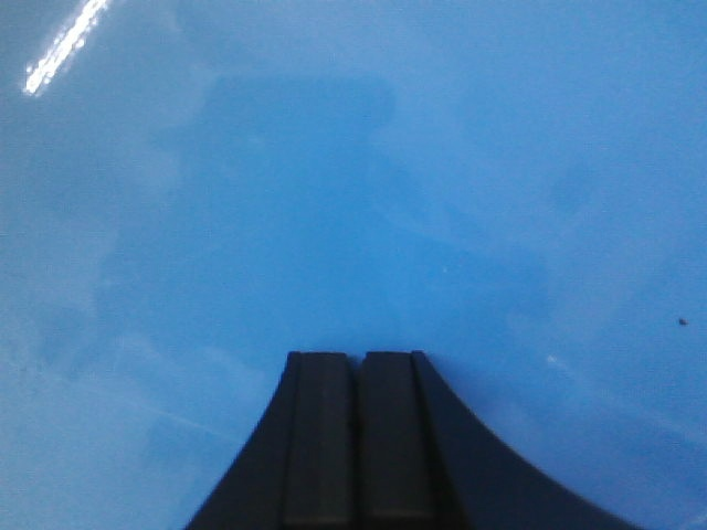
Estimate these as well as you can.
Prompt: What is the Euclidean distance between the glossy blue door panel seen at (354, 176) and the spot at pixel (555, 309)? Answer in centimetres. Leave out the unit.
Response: 5.0

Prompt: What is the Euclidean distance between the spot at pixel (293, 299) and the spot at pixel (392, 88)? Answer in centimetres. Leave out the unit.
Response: 4.8

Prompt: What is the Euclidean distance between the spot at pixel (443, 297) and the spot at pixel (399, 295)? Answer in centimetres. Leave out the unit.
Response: 0.9

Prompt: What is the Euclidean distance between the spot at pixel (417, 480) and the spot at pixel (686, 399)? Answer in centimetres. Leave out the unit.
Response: 7.1

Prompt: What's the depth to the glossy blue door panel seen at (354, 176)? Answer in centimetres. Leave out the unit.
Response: 11.3

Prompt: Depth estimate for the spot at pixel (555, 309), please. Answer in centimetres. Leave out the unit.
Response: 11.3

